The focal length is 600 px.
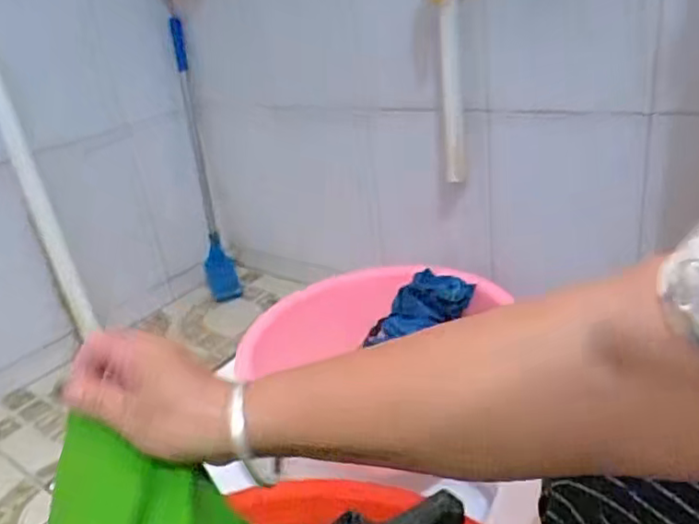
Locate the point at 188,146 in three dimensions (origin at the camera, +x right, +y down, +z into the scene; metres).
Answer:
(-0.302, -0.216, 1.119)

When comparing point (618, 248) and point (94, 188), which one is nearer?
point (94, 188)

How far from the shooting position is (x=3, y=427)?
85.8 centimetres

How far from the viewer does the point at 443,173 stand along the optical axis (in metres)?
1.062

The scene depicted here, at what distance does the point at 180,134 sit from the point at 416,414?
3.074 ft

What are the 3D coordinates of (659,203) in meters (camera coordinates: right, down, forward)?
(0.411, -0.078, 0.788)

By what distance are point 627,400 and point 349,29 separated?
59.3 centimetres

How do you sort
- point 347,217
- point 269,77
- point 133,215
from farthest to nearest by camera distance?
point 347,217
point 133,215
point 269,77

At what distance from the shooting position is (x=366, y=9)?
24.72 inches

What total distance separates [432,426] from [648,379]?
10.2cm

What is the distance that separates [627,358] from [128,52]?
3.257 feet

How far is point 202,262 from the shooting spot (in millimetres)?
1204

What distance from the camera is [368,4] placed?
60.9cm

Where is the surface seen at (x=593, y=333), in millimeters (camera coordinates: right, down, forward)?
(112, 33, 273)

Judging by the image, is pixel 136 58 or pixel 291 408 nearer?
pixel 291 408

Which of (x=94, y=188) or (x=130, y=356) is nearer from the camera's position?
(x=130, y=356)

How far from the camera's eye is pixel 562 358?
278 mm

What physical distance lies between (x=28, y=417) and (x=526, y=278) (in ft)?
3.459

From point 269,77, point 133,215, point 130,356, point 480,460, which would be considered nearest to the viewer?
point 480,460

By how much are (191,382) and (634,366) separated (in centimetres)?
23.2

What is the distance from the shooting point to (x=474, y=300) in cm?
86.8

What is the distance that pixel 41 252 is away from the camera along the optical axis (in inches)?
38.35

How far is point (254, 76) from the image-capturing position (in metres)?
1.027
